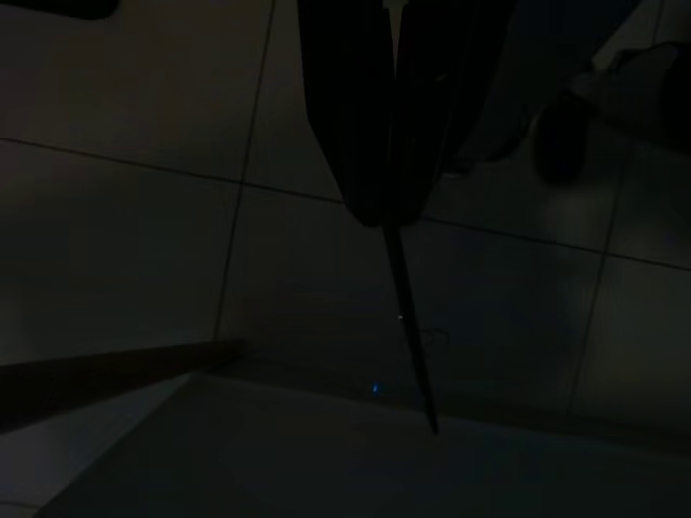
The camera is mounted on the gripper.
Please report the distance between the lens and pixel (x=175, y=171). (in cm)
64.4 centimeters
What's the range from the camera to pixel (x=601, y=277) in cm?
62.9 centimeters
Tell me the distance from the viewpoint to pixel (x=456, y=210). (in cm)
62.4 centimeters
Camera-to-pixel (x=81, y=141) range in cm?
62.7 centimeters
Give me the range from the camera to pixel (x=530, y=167). (in cm)
62.6 centimeters
